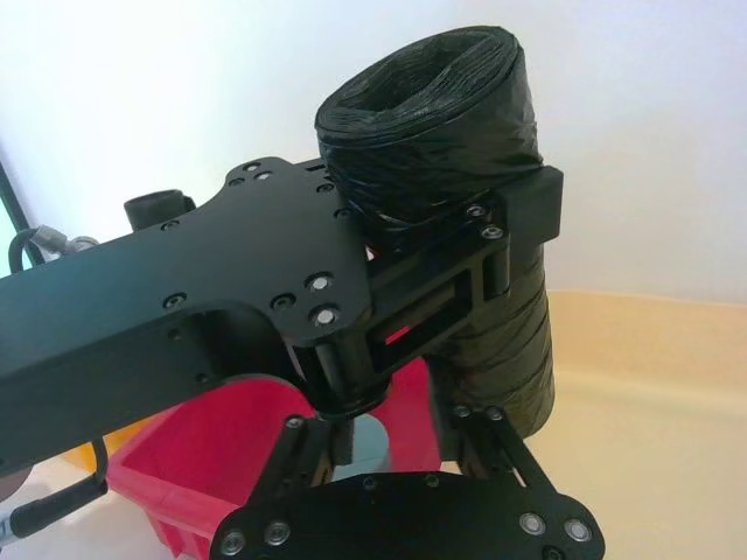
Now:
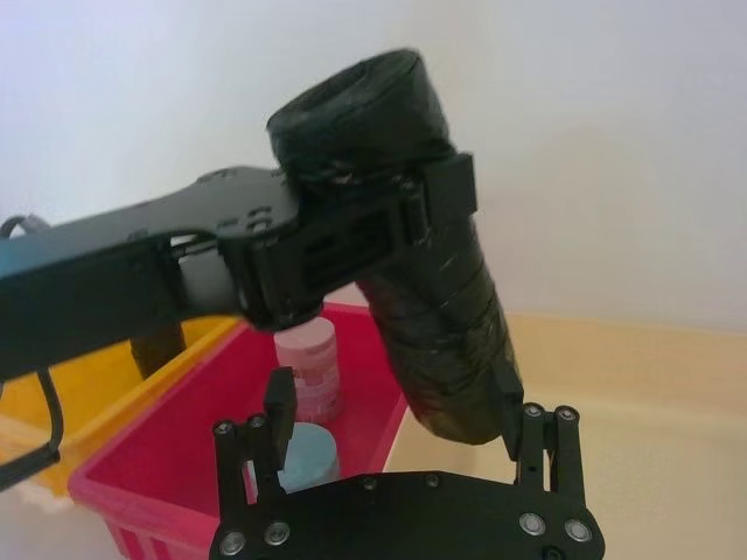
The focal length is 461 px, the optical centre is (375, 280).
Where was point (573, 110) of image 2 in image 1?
[645, 66]
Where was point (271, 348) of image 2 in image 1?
hidden
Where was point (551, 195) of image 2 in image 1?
[615, 164]
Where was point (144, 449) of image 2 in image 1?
[181, 436]
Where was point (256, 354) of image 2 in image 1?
hidden
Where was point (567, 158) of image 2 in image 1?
[636, 121]
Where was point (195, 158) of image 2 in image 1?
[228, 135]
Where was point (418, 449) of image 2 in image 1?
hidden
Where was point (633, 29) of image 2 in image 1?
out of view
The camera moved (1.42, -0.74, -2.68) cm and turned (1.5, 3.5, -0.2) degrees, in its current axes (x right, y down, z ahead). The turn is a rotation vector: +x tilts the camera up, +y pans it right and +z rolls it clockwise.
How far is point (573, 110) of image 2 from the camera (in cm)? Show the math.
Match in image 1: (645, 66)
Lens distortion: small
With the camera's turn undone = (645, 66) rotated by (-1.5, -3.5, 0.2) degrees = (606, 88)
Disparity in x = 606 - 573 = 33 px
Pixels from centre = 606 - 375 = 231 px
Depth = (focal length * move right - pixels from centre * move ahead) / disparity = (461 * 1.42 - 231 * (-2.68)) / 33 = (654.62 - (-619.08)) / 33 = 1273.7 / 33 = 38.6 cm
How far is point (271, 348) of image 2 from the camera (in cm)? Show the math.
Match in image 1: hidden, so can't triangulate
Depth ≈ 45.3 cm
